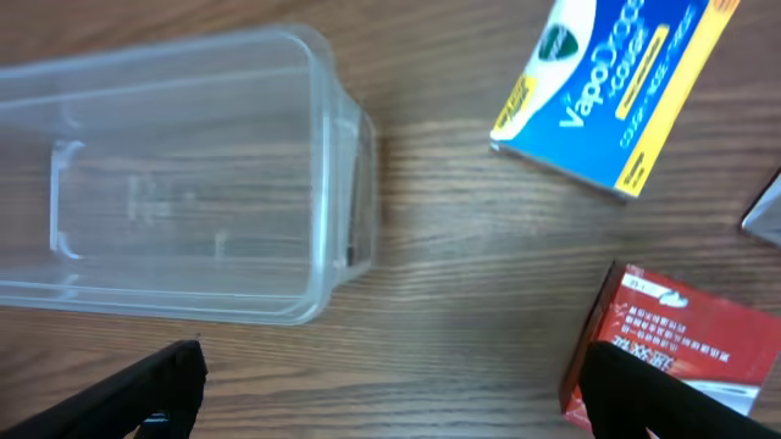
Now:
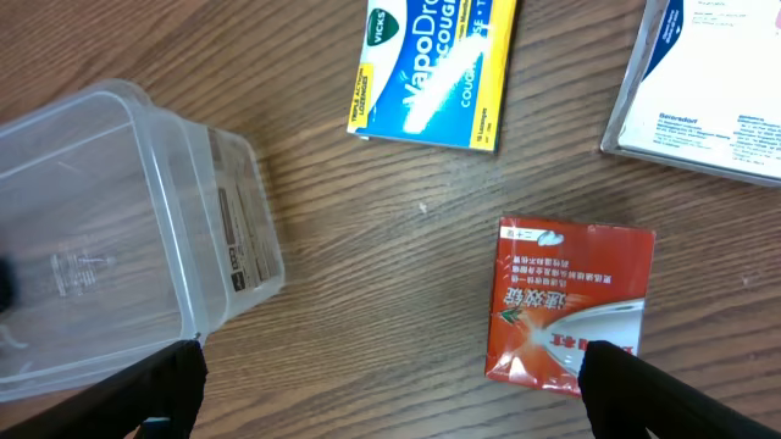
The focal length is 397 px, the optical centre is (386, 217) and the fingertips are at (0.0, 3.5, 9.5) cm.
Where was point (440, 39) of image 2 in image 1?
[618, 74]
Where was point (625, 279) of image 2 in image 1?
[744, 362]
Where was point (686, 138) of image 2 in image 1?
out of view
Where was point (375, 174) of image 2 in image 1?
[492, 185]
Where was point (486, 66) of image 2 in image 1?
[658, 112]
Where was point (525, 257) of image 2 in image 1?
[642, 310]
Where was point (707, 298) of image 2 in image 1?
out of view
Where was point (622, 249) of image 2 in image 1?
[750, 331]
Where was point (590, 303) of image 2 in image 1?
[697, 375]
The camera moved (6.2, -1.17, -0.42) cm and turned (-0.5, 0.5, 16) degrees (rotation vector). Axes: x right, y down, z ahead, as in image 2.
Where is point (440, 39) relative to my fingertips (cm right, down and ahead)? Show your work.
Match in image 1: (618, 74)
Lens distortion: small
With the camera's turn undone = (618, 74) rotated by (0.5, -0.5, -16) degrees = (566, 13)
Parallax in x = 566 − 440 = 126 px
Pixels from centre = 566 − 386 = 180 px
Depth = (focal length × move right − pixels from centre × move ahead) / parallax = (397 × 6.2 − 180 × (-0.42)) / 126 = (2461.4 − (-75.6)) / 126 = 2537 / 126 = 20.1 cm
Right of the camera = (x − centre x) × depth / focal length = (440 − 386) × 20.1 / 397 = 2.7 cm
Down from the camera = (y − centre y) × depth / focal length = (39 − 217) × 20.1 / 397 = -9.0 cm
Offset = (right, down, depth) − fingertips = (2.7, -9.0, 20.1) − (0.0, 3.5, 9.5) = (2.7, -12.5, 10.6) cm
If I closed now, would that point be between the fingertips? no
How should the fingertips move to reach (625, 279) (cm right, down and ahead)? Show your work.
Match in image 1: (744, 362)
Lens distortion: small
With the camera's turn undone = (744, 362) rotated by (0.5, -0.5, -16) degrees = (762, 254)
Parallax in x = 762 − 625 = 137 px
Pixels from centre = 762 − 386 = 376 px
Depth = (focal length × move right − pixels from centre × move ahead) / parallax = (397 × 6.2 − 376 × (-0.42)) / 137 = (2461.4 − (-157.92)) / 137 = 2619.32 / 137 = 19.1 cm
Right of the camera = (x − centre x) × depth / focal length = (625 − 386) × 19.1 / 397 = 11.5 cm
Down from the camera = (y − centre y) × depth / focal length = (279 − 217) × 19.1 / 397 = 3.0 cm
Offset = (right, down, depth) − fingertips = (11.5, 3.0, 19.1) − (0.0, 3.5, 9.5) = (11.5, -0.5, 9.6) cm
If I closed now, would that point be between the fingertips? no
